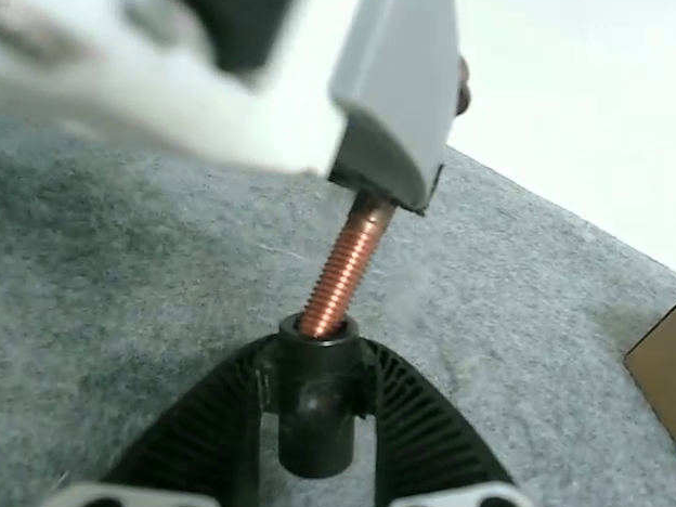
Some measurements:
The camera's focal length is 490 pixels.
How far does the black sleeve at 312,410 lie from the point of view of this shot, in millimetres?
Roughly 105 millimetres from the viewpoint.
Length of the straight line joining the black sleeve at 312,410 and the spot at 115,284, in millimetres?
Roughly 137 millimetres in a straight line.
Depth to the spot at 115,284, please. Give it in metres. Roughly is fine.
Depth: 0.21 metres.
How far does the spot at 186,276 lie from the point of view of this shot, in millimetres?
Maybe 223 millimetres.
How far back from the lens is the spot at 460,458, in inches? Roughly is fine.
Maybe 3 inches.
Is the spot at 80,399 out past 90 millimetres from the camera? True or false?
true
